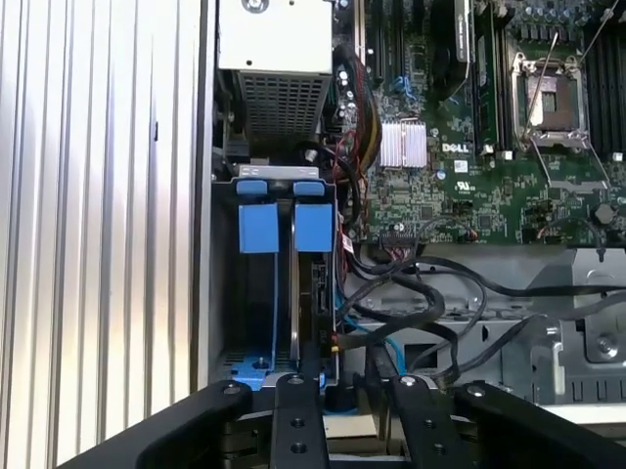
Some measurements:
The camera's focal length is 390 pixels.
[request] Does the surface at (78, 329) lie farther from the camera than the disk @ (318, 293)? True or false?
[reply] True
